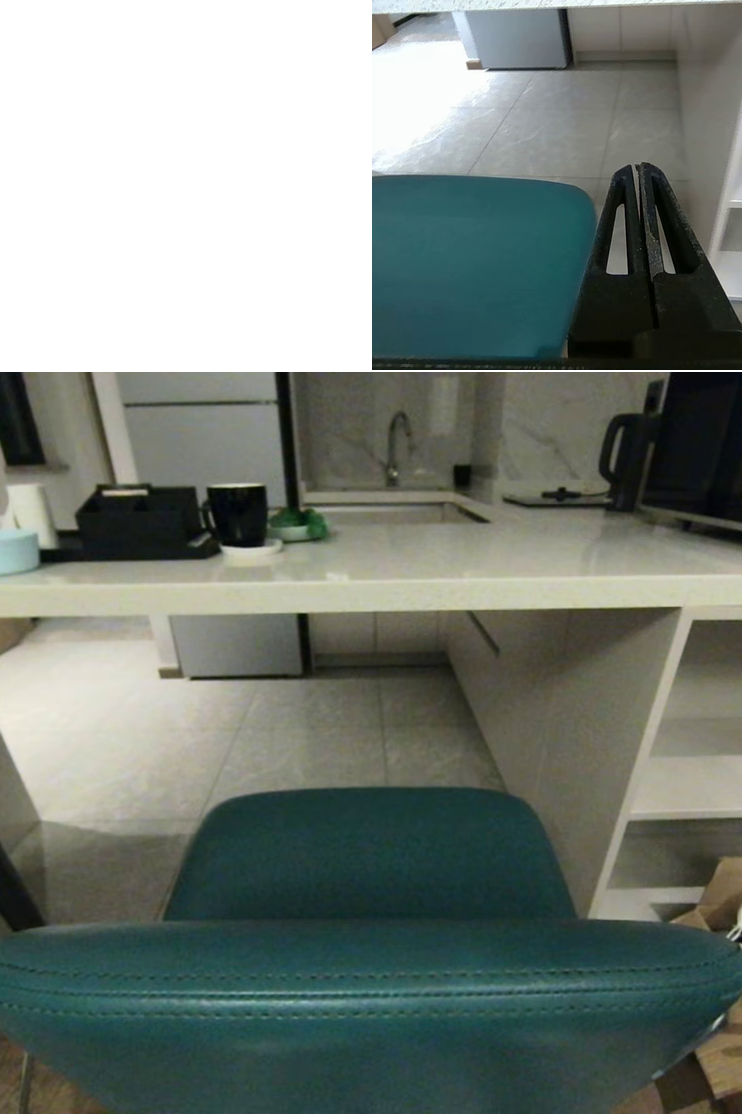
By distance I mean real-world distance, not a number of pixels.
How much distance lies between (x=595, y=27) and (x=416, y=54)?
1.548m

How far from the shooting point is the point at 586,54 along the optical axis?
2251 millimetres

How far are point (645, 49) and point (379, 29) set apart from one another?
7.872 feet

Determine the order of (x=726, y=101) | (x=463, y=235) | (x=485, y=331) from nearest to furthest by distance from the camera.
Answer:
(x=485, y=331) < (x=463, y=235) < (x=726, y=101)

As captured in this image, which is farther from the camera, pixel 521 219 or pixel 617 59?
pixel 617 59

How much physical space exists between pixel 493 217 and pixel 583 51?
2.057 m

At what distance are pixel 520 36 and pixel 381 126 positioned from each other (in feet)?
3.208

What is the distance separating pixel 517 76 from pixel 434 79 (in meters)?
0.592

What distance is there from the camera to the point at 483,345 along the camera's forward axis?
1.052 ft

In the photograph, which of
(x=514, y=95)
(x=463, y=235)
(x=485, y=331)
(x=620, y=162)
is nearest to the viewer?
(x=485, y=331)

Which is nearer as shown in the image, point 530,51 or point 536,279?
point 536,279

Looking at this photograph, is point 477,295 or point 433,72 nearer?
point 477,295

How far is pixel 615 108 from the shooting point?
5.882 feet

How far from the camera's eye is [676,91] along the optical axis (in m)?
1.834

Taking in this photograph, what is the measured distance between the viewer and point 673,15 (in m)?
1.934

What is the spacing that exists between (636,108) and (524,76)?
2.853ft

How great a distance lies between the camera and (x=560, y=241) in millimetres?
398

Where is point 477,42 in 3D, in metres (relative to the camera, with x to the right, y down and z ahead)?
(-0.510, -0.943, 2.301)

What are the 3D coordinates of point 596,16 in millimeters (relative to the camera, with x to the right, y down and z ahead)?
(247, -1061, 2080)

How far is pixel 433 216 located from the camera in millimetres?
455

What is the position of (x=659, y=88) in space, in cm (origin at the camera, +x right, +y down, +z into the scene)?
(60.0, -56.9, 188.8)

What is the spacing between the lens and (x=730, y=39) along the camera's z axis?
520 mm

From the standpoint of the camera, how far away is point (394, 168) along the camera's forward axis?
166.5 centimetres
